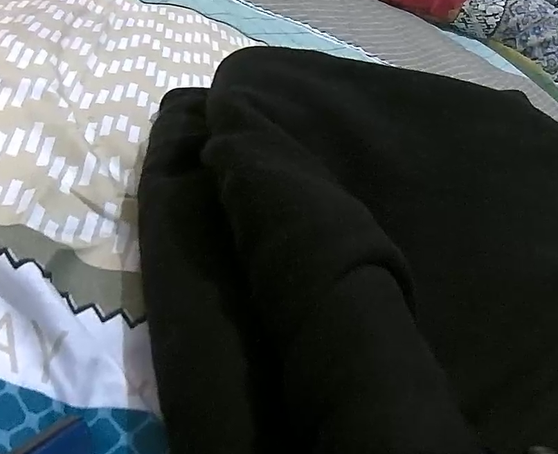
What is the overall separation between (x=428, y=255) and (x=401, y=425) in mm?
71

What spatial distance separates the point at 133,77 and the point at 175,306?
0.168 metres

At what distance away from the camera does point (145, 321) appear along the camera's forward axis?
0.161 metres

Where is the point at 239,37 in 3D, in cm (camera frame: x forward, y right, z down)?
(37.1, -2.8, -14.4)

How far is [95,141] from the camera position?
213 mm

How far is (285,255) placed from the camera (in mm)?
133

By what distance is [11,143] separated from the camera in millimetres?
186

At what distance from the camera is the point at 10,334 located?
136mm

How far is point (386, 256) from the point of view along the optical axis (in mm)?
133

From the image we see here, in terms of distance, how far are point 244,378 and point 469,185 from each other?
10.8 cm

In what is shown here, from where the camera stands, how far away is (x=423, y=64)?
1.731 ft

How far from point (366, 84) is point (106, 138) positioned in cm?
11.2

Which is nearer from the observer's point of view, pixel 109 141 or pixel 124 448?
pixel 124 448

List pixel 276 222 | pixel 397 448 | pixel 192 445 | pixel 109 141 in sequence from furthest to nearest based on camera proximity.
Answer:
pixel 109 141 → pixel 276 222 → pixel 192 445 → pixel 397 448

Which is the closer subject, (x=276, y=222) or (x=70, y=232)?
(x=276, y=222)

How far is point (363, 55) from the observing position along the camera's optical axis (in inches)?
18.25

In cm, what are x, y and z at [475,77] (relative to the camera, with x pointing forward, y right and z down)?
(59.5, 24.3, -19.2)

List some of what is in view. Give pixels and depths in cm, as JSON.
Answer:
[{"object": "black pants", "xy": [370, 254], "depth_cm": 13.1}]
